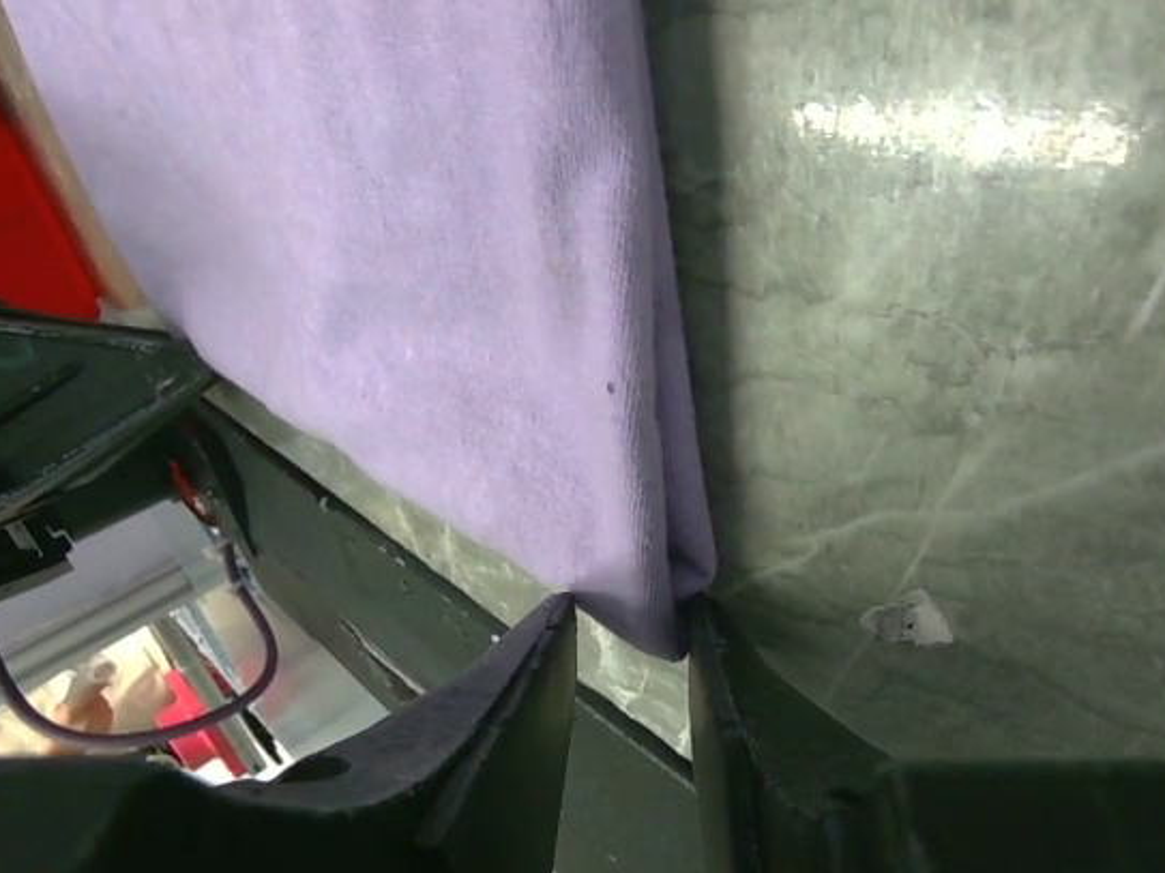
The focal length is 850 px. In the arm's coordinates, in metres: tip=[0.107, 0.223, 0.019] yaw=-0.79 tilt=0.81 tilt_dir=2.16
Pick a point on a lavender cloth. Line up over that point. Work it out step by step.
Lavender cloth: pixel (389, 204)
Where the gripper would land: (630, 615)
Error right in the picture: about -0.053 m
Error up in the picture: about 0.059 m
Picture right, in the arm's axes = (cos(yaw), sin(yaw)) = (cos(-0.79), sin(-0.79)) = (0.704, -0.710)
Picture up, in the arm's axes = (-sin(yaw), cos(yaw)) = (0.710, 0.704)
Move = error right * picture right + error up * picture up = -0.053 * (0.704, -0.710) + 0.059 * (0.710, 0.704) = (0.005, 0.079) m
Target = tip + move = (0.107, 0.223) + (0.005, 0.079) = (0.112, 0.302) m
Length of the move = sqrt(0.005^2 + 0.079^2) = 0.079 m
Lined up to begin with (within 0.02 m)? 0.079 >= 0.02, so no
